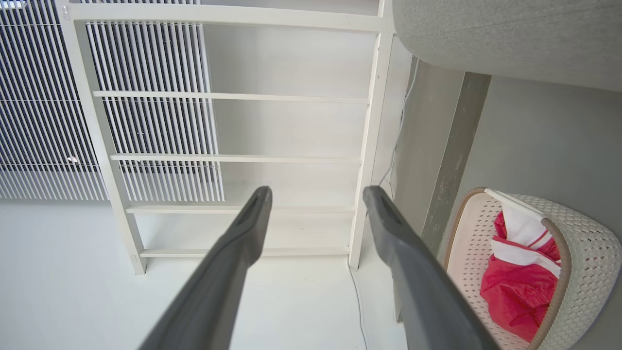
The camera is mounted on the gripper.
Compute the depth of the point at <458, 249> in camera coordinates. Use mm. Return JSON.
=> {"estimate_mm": 491}
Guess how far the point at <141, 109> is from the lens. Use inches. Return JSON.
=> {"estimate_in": 31.0}
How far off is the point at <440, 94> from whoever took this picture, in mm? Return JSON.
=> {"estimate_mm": 662}
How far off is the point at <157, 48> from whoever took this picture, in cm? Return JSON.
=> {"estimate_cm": 72.5}
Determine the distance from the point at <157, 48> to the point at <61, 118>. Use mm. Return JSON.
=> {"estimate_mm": 531}
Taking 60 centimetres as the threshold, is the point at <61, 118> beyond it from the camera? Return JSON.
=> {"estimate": true}
